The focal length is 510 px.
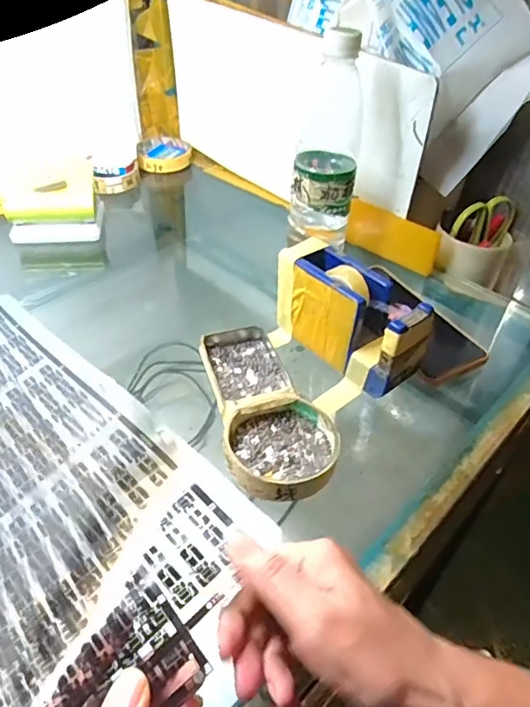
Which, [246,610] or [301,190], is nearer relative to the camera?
[246,610]

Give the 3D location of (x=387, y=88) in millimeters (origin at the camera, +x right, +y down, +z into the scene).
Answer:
(123, -265, 513)

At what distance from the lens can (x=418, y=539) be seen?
1.134 ft

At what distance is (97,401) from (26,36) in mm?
631

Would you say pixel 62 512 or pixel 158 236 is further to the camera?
pixel 158 236

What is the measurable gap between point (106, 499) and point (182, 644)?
91mm

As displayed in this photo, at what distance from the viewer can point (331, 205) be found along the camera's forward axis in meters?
0.52

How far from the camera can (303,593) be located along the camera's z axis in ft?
0.77

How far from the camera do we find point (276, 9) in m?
0.81

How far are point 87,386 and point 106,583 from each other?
0.16 m

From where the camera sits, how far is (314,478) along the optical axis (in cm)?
35.6

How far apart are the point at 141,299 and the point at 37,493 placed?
586 millimetres

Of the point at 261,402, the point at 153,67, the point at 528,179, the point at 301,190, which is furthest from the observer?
the point at 153,67

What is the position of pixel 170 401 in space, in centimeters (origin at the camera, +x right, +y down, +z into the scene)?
(-12.3, 6.2, 66.6)

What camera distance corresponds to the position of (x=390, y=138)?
0.54m

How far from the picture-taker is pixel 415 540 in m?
0.34

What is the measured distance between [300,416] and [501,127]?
367 mm

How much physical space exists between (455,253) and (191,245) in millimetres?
517

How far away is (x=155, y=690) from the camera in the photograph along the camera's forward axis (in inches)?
9.04

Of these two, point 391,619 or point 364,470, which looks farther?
point 364,470

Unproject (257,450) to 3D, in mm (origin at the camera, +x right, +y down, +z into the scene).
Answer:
(-6, 72, 385)

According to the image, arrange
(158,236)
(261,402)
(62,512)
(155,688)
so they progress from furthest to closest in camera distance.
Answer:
(158,236)
(261,402)
(62,512)
(155,688)

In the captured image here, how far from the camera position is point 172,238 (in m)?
0.95
